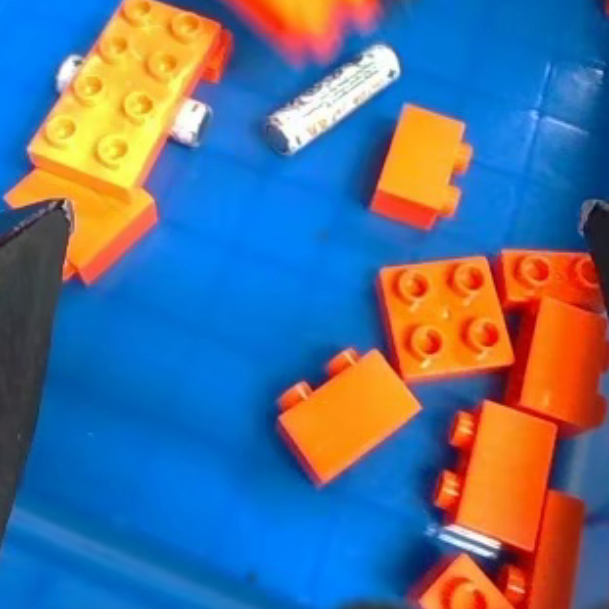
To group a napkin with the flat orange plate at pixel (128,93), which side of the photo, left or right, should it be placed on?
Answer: left
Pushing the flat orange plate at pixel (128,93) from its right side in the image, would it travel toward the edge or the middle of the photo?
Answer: the edge
